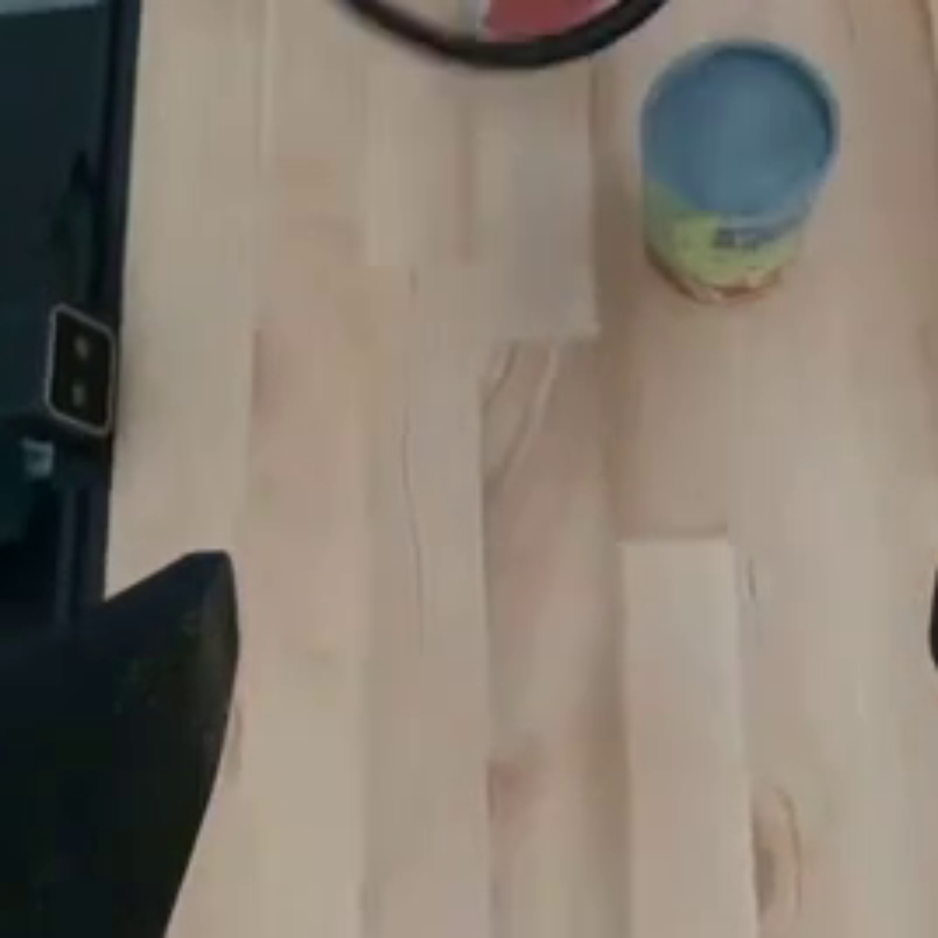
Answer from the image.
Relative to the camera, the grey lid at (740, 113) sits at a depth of 14.4 inches.
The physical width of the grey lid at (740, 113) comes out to 2.4 inches.
